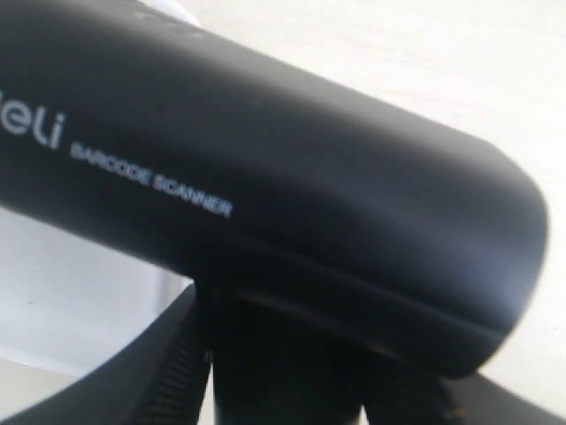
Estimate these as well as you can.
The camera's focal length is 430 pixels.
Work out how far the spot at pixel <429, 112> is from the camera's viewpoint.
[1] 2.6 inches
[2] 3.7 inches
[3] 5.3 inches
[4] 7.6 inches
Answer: [4] 7.6 inches
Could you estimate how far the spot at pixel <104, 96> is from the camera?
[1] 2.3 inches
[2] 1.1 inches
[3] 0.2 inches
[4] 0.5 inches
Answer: [1] 2.3 inches
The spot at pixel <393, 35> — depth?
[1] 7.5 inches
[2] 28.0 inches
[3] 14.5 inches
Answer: [1] 7.5 inches
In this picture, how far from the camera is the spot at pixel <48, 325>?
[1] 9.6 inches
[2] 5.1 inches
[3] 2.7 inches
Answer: [1] 9.6 inches
